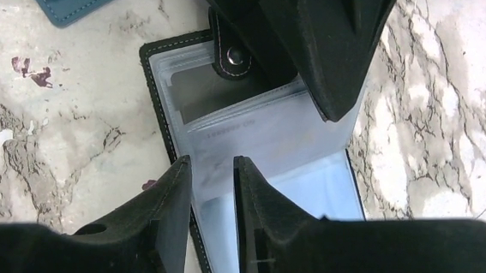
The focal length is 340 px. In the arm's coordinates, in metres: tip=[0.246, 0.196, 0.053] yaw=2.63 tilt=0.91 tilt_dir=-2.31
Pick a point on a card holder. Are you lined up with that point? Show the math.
Card holder: pixel (215, 119)
Spot straight below the gripper: (210, 162)
Offset right in the picture ≈ -0.001 m
Offset up in the picture ≈ 0.020 m
Picture right, in the arm's axes = (cos(yaw), sin(yaw)) = (cos(2.63), sin(2.63)) = (-0.872, 0.490)
Picture up, in the arm's axes = (-sin(yaw), cos(yaw)) = (-0.490, -0.872)
Move = offset right × picture right + offset up × picture up = -0.001 × (-0.872, 0.490) + 0.020 × (-0.490, -0.872) = (-0.009, -0.018) m
New position = tip + move = (0.246, 0.196) + (-0.009, -0.018) = (0.237, 0.178) m
Distance to move = √((-0.009)² + (-0.018)²) = 0.02012 m
Lined up (within 0.02 m)? 0.02012 ≥ 0.02, so no
